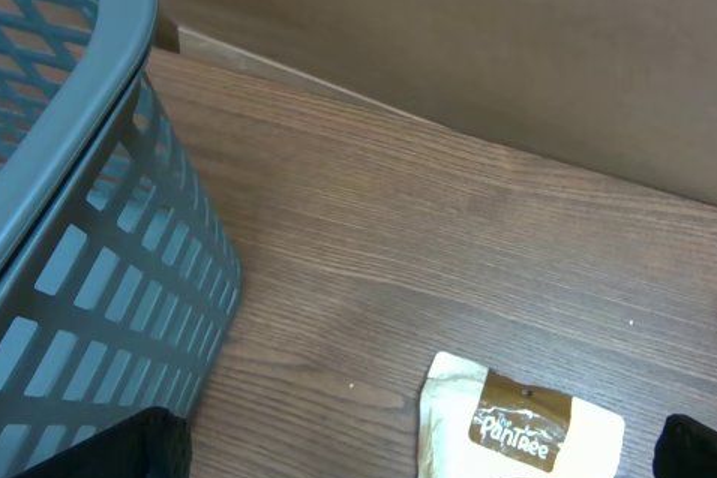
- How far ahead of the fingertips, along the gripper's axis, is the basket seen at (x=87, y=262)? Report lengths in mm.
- 97 millimetres.
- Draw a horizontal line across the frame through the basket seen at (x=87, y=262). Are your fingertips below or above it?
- Below.
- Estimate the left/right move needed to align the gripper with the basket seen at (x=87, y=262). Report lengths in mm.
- Left by 127 millimetres.
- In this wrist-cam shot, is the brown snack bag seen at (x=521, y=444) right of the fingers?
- Yes.
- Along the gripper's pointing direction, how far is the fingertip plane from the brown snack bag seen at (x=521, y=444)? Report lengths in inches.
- 7.6 inches.
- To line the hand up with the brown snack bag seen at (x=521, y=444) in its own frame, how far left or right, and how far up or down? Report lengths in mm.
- Right by 76 millimetres, down by 203 millimetres.
